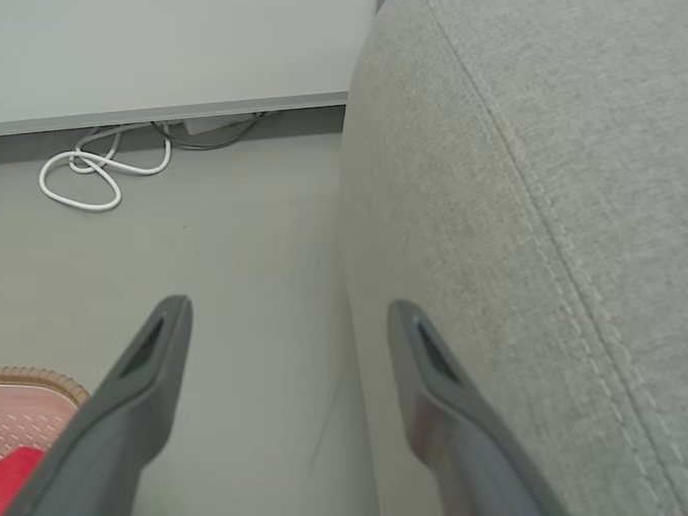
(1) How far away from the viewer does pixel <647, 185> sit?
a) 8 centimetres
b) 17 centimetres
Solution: b)
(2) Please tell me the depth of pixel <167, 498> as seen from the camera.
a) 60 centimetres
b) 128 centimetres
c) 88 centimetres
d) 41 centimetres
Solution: d)
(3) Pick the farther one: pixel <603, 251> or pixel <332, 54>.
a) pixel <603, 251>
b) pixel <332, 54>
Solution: b)
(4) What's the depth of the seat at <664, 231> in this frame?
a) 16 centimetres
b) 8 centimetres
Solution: a)
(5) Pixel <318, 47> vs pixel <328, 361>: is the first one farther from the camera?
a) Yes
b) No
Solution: a)
